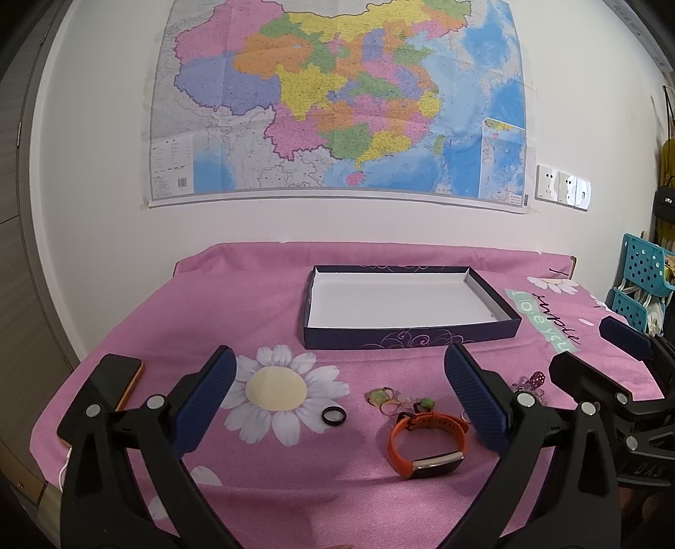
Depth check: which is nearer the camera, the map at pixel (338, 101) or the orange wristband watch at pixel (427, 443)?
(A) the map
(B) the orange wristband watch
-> B
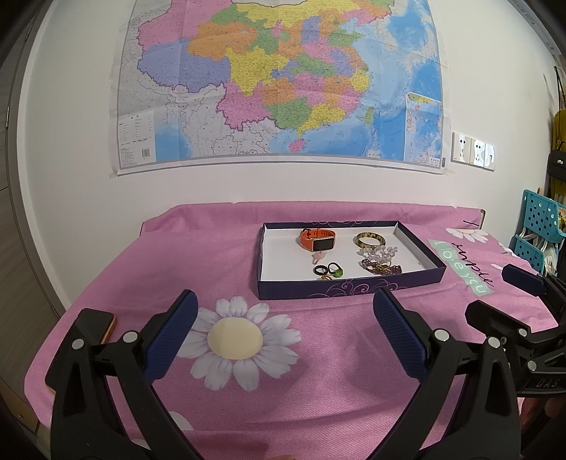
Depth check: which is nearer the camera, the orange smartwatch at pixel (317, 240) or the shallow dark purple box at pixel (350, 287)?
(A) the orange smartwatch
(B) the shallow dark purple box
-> B
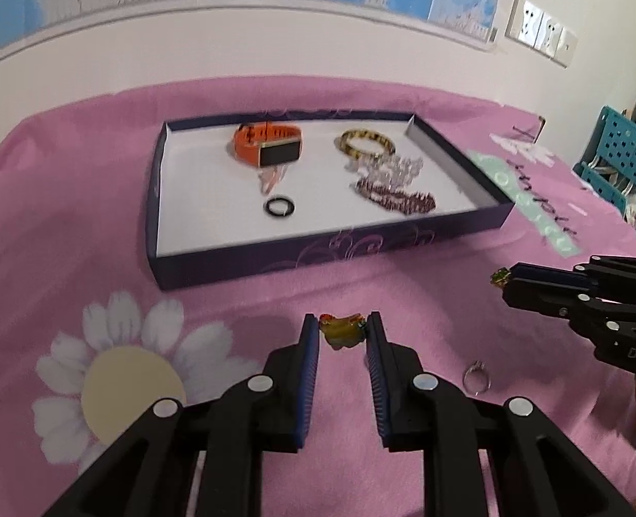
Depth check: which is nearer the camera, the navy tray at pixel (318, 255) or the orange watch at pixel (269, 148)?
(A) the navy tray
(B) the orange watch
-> A
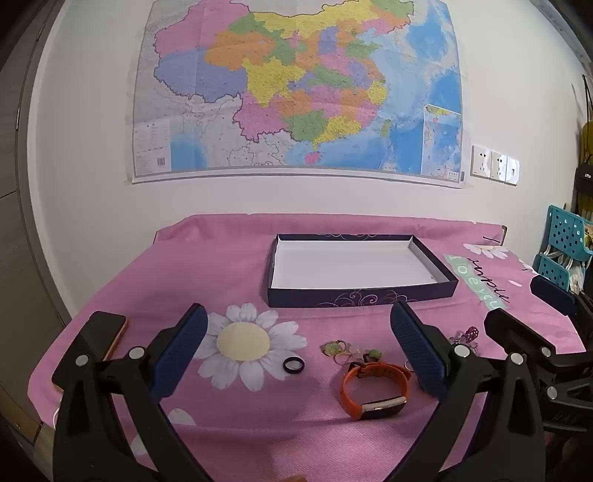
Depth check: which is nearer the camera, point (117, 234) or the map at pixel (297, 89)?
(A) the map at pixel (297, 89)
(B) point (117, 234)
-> A
